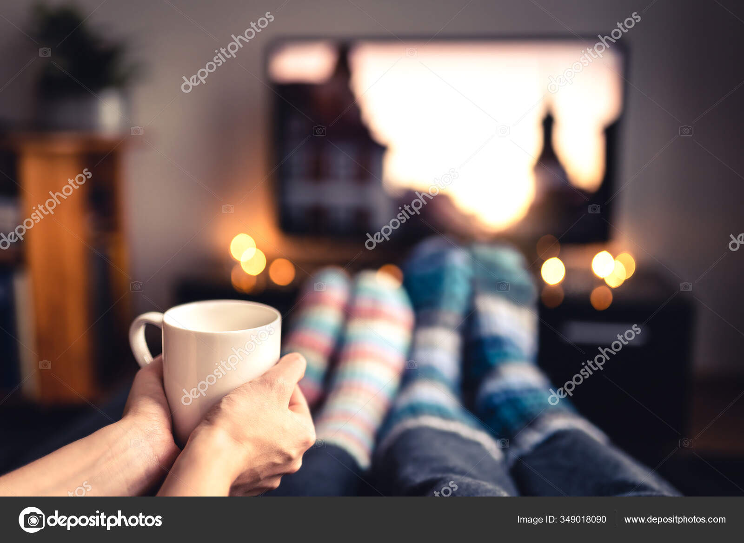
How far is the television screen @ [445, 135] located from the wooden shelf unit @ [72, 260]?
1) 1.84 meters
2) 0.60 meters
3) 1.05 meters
3)
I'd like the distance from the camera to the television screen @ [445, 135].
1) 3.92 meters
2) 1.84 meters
2)
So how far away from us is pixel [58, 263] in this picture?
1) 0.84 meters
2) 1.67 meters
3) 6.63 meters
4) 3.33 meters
2)
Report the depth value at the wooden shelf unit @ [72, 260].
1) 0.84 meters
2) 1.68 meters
2)
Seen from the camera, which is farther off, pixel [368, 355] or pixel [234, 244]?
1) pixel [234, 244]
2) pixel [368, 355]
1)
